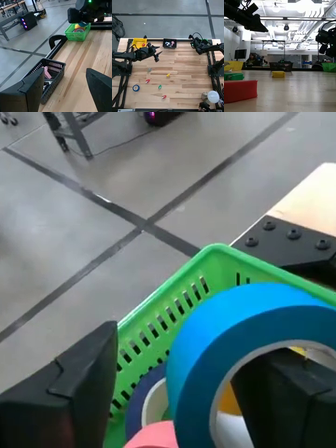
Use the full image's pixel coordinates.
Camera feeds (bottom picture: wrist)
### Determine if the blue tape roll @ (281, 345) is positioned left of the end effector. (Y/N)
N

